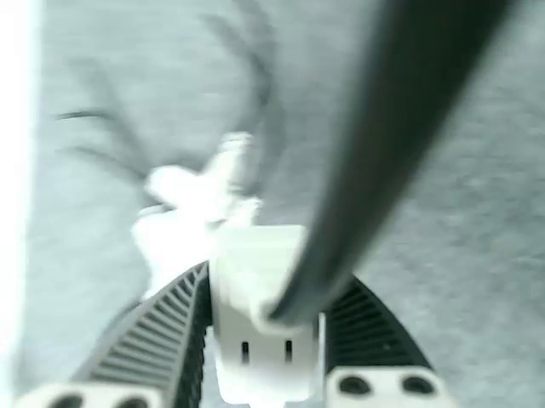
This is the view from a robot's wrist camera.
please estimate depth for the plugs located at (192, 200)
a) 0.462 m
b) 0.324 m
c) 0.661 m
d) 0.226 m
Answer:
d) 0.226 m
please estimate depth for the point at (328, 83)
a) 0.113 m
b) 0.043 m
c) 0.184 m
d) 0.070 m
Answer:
c) 0.184 m
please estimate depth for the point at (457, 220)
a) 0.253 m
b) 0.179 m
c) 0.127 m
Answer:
b) 0.179 m
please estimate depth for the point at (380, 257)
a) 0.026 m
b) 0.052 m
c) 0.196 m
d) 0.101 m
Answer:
c) 0.196 m
